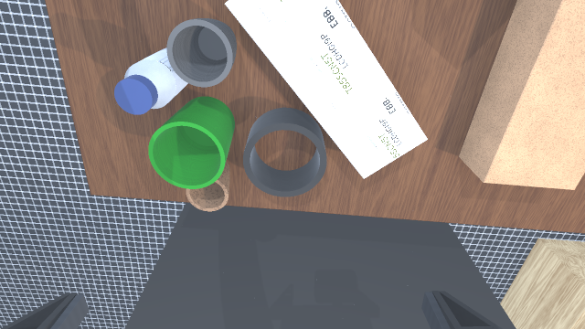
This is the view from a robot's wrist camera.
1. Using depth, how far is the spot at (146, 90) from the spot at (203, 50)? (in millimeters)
101 millimetres
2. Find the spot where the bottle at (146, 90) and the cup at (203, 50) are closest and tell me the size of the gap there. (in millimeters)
7 millimetres
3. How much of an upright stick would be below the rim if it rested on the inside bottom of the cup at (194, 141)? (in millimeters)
82 millimetres
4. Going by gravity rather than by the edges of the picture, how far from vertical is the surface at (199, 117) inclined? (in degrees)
2 degrees
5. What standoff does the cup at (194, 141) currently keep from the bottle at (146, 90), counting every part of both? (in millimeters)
13 millimetres
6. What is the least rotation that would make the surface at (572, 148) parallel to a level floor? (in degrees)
0 degrees
